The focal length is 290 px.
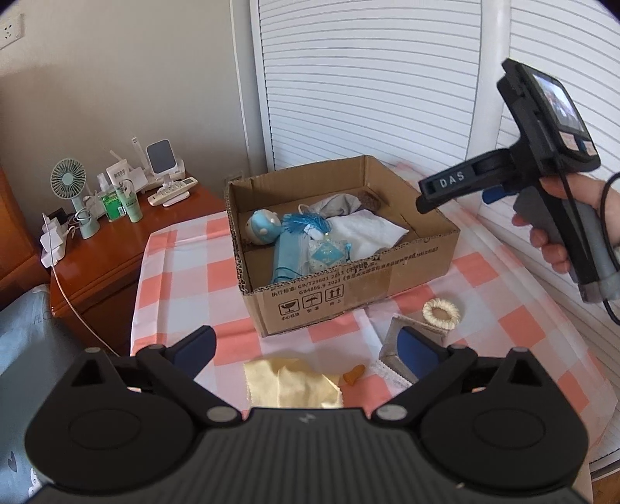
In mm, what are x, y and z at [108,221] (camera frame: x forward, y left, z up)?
(628, 528, 103)

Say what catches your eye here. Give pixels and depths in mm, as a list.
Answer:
- yellow cloth (291,384): 247 mm
- checked tablecloth (182,268): 403 mm

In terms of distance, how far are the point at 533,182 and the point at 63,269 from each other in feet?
2.71

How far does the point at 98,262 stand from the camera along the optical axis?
510 mm

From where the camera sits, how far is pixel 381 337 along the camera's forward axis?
30.3 cm

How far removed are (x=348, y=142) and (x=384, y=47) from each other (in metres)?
0.29

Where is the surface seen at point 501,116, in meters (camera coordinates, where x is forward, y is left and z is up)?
(0.353, -0.319, 0.237)

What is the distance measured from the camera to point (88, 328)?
18.52 inches

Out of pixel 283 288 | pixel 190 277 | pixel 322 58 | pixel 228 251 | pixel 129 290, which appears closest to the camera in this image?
pixel 283 288

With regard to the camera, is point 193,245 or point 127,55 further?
point 127,55

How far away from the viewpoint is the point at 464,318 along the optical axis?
12.20 inches

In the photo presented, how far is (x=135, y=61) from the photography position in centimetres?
58.6

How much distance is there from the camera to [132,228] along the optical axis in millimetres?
595

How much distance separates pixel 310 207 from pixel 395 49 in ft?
1.31

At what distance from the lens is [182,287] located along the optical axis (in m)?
0.37

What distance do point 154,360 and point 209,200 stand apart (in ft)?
2.07

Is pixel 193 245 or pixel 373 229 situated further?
pixel 193 245

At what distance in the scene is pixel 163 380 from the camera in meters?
0.07
